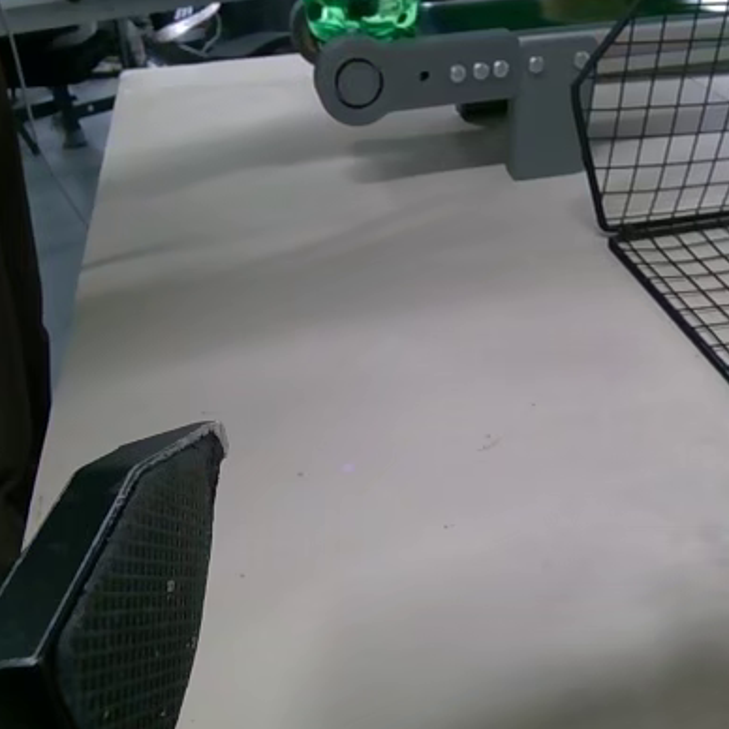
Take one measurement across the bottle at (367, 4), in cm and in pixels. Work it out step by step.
Physical size ~ 5.9 cm
Endpoints: (305, 4), (419, 4)
Apparent size = 419 - 305 = 114 px
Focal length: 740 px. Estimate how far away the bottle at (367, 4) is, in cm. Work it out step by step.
Distance = focal length * physical size / apparent size = 740 * 5.9 / 114 = 38.3 cm
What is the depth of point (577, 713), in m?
0.157
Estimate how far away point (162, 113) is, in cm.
50.8
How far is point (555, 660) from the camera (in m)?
0.167
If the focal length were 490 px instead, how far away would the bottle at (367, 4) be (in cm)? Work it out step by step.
Distance = focal length * physical size / apparent size = 490 * 5.9 / 114 = 25.4 cm
